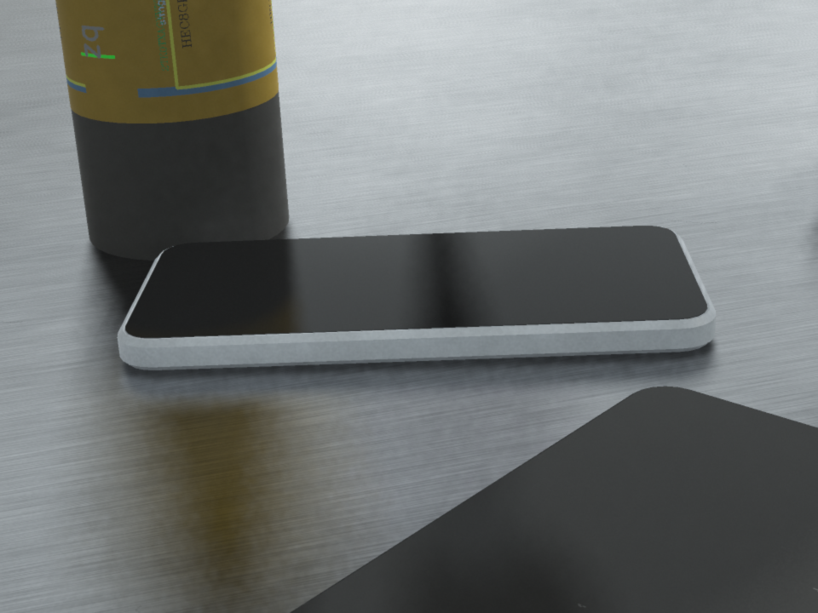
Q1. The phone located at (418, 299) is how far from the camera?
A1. Approximately 35.0cm

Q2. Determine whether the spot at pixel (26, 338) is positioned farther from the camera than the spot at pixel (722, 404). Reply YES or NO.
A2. YES

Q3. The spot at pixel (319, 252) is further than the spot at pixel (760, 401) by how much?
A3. Approximately 7.4cm

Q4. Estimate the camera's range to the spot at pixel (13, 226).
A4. Approximately 44.1cm

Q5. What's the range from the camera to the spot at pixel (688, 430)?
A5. Approximately 28.1cm

